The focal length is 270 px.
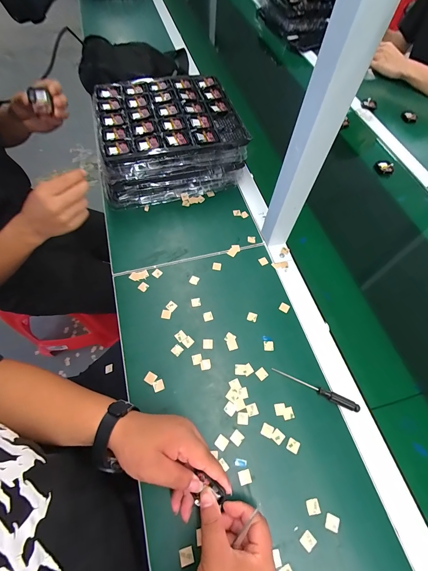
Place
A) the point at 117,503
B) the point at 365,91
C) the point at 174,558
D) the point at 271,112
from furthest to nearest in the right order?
1. the point at 271,112
2. the point at 365,91
3. the point at 117,503
4. the point at 174,558

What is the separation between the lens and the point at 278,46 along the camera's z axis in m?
1.054

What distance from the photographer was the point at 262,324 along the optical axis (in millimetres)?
457

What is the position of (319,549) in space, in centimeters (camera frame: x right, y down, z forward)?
(12.9, 32.2, 32.4)

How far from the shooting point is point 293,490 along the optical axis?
34.8cm

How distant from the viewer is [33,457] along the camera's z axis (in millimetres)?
277

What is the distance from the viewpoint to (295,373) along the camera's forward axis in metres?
0.416

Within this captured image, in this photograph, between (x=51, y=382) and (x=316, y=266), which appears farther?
(x=316, y=266)

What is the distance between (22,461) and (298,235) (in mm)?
527

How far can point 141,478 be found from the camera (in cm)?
29.0

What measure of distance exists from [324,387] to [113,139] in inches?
22.89

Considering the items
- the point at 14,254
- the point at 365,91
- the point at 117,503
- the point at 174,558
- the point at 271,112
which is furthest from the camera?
the point at 271,112

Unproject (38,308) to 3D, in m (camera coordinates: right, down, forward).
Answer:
(-0.468, 0.062, 0.708)

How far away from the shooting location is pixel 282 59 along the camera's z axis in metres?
1.082

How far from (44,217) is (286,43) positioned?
113.8 centimetres

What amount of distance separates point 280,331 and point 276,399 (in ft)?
0.356

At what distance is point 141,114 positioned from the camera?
54.8 cm

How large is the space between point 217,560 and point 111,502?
0.162 m

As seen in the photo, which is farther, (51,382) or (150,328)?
(150,328)

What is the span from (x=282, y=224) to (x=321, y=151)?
143 millimetres

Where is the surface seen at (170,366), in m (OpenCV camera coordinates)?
(-0.069, 0.127, 0.419)

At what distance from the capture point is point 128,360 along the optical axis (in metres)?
0.416

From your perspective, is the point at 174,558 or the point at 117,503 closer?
the point at 174,558
